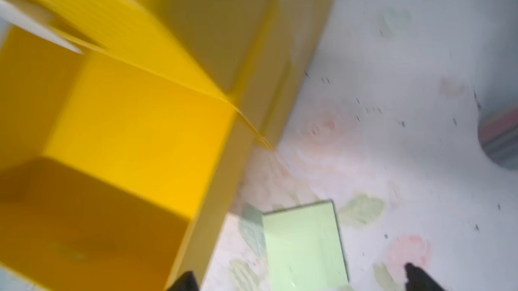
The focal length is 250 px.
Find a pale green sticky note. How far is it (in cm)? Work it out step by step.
Position in the image: (305, 257)
Edges: (267, 257), (340, 242)
Span in pixels = sqrt((340 - 267)^2 + (257 - 242)^2) = 75 px
Actual span ≈ 7.9 cm
Depth = focal length * actual span / span in pixels = 250 * 7.9 / 75 = 26.3 cm
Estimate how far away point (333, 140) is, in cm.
29.3
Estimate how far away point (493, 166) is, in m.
0.273
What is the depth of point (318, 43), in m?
0.322
